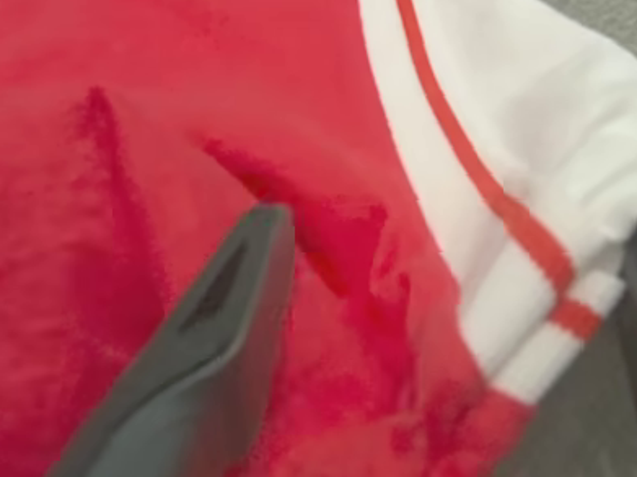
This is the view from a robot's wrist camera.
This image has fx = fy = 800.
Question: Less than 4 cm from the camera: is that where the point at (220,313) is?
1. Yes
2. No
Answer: 2

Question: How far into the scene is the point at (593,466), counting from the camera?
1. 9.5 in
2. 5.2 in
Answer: 2

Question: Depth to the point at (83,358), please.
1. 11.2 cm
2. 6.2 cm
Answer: 1

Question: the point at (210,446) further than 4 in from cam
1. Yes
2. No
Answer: 2

